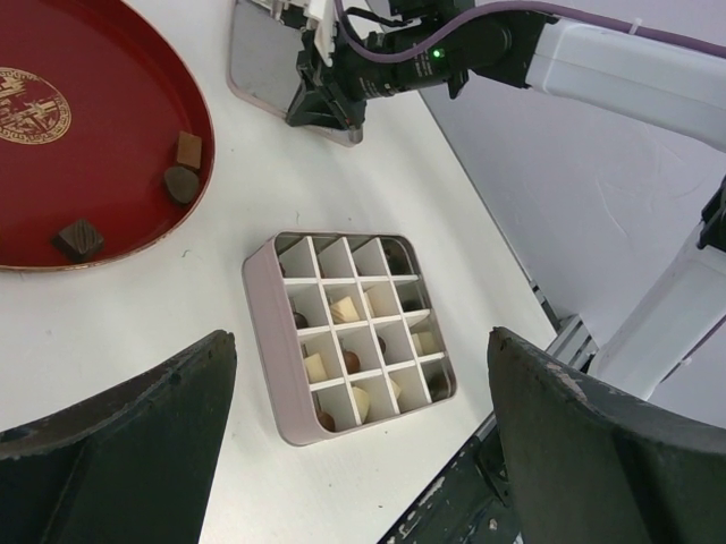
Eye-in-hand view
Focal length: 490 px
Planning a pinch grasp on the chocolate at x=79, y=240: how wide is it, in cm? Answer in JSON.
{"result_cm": 2.7}

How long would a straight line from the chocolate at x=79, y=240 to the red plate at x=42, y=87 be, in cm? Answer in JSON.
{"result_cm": 14.9}

